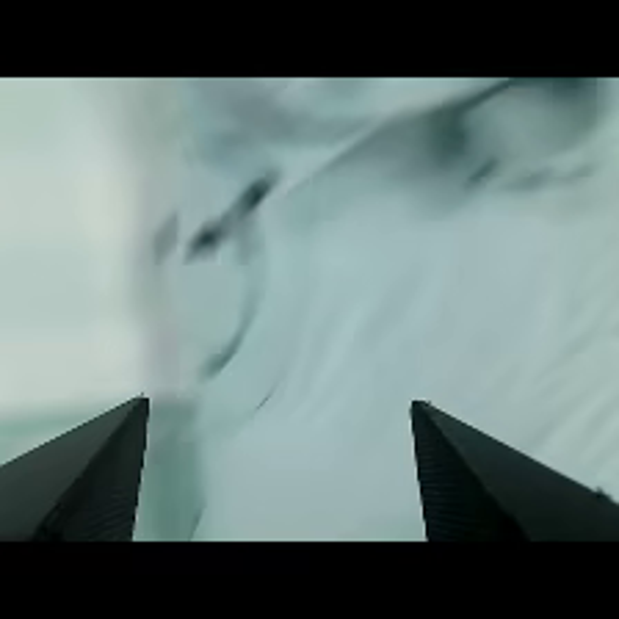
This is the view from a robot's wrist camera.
The spot at pixel (214, 250) is at a depth of 11 in.
The spot at pixel (399, 473) is at a depth of 13 in.
The spot at pixel (509, 120) is at a depth of 12 in.
The spot at pixel (164, 424) is at a depth of 11 in.
The spot at pixel (435, 313) is at a depth of 12 in.
The spot at pixel (421, 192) is at a depth of 12 in.
A string stretched from the spot at pixel (164, 424) to the spot at pixel (255, 100) would measure 6 in.
Looking through the camera, the spot at pixel (255, 100) is about 11 in away.
